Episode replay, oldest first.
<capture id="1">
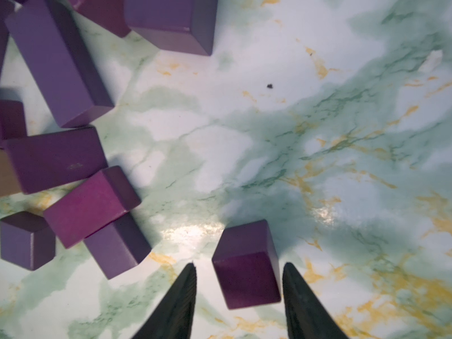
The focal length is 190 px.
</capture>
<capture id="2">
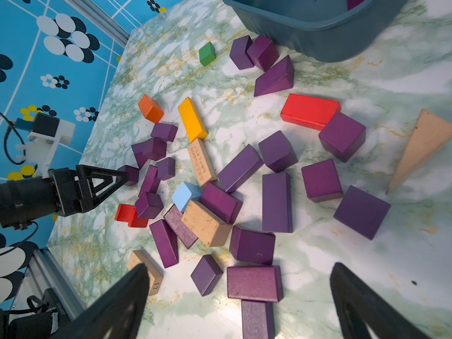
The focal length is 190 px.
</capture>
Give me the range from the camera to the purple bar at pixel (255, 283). 191 millimetres
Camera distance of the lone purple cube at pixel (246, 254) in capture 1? 92 millimetres
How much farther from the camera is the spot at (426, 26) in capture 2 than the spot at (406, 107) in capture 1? 84 millimetres
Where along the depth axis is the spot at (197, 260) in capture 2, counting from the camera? 254 millimetres
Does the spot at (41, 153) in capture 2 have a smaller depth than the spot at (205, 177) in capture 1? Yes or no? No
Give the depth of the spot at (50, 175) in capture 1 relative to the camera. 116 millimetres
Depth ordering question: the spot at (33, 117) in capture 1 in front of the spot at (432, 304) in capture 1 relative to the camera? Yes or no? No
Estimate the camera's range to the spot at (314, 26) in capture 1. 95 millimetres
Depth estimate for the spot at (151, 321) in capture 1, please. 67 millimetres
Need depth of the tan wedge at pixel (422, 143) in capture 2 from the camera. 136 millimetres
